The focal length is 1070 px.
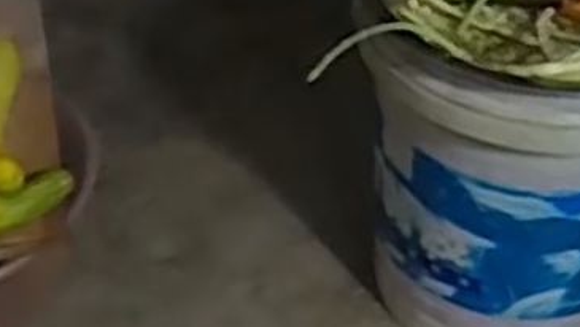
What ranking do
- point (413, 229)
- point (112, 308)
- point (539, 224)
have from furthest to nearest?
point (112, 308), point (413, 229), point (539, 224)

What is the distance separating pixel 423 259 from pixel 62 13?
2.143 ft

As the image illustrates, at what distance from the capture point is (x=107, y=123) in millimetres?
1195

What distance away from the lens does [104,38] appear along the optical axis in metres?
1.33

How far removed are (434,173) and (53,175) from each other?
31.1cm

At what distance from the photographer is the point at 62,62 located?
1.34 meters

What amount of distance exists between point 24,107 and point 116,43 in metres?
0.30

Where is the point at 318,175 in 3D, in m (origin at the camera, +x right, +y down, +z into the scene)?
(0.036, 0.015, 1.327)

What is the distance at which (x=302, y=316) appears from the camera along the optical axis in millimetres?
1002

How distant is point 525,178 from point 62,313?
46.5cm

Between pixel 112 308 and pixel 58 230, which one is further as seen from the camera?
pixel 112 308

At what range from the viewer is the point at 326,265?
1.05 m

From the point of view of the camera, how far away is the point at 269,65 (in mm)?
1299

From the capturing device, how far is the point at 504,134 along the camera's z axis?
746mm

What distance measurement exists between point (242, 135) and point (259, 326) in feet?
1.10

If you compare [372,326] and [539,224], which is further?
[372,326]

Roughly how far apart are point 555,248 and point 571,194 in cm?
6.7

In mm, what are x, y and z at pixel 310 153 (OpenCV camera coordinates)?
(26, -13, 1313)

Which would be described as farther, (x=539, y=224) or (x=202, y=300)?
(x=202, y=300)

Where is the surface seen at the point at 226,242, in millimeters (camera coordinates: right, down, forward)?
(-64, 80, 1082)

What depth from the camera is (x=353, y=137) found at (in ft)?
4.27

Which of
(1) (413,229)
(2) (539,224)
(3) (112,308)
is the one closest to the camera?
(2) (539,224)

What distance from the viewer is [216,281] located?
105.3 cm
